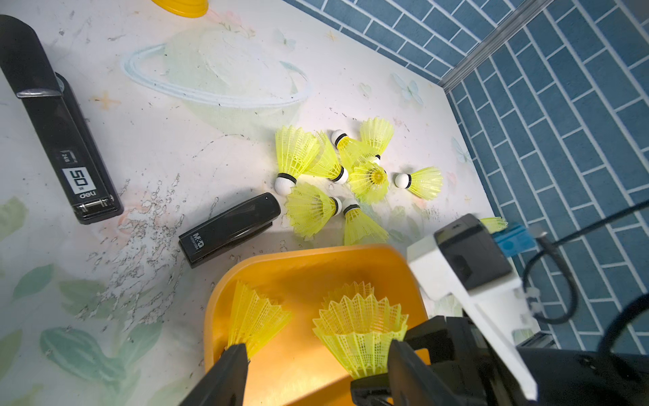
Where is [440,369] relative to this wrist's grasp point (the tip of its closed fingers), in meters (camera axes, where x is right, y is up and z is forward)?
(0.082, -0.044, 0.056)

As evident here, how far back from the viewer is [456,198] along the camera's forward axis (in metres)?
0.552

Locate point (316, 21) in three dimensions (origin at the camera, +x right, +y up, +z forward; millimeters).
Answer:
(-2, 407, 502)

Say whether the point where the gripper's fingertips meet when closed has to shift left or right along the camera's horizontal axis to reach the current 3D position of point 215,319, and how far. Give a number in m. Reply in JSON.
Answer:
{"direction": "left", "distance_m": 0.080}

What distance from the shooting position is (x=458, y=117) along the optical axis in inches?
28.37

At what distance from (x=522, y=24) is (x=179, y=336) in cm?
92.9

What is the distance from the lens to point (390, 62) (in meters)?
0.618

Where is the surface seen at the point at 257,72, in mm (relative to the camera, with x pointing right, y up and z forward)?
(-97, 218, 364)

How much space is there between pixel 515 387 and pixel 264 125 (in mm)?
356

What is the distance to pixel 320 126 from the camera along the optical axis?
396 millimetres

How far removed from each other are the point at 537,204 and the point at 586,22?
37.0 cm

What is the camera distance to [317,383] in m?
0.251

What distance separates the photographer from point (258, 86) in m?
0.355

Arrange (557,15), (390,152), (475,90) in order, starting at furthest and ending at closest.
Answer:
(475,90) → (557,15) → (390,152)

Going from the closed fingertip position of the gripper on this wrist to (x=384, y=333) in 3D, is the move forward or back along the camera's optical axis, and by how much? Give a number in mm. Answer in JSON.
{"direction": "forward", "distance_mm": 85}

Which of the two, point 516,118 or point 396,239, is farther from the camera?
point 516,118

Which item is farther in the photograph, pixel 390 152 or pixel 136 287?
pixel 390 152

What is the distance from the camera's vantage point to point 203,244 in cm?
21.2

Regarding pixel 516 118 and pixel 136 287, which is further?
pixel 516 118

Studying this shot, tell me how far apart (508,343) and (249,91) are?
38.7 cm

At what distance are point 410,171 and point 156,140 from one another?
450 millimetres

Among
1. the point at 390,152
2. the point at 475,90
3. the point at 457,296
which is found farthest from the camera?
the point at 475,90

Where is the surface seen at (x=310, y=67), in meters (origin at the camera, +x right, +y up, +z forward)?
(-0.013, 0.270, 0.437)

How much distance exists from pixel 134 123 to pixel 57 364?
0.216m

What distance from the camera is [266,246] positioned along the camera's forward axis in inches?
10.94

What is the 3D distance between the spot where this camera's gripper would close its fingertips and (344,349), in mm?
101

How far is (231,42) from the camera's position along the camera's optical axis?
358 mm
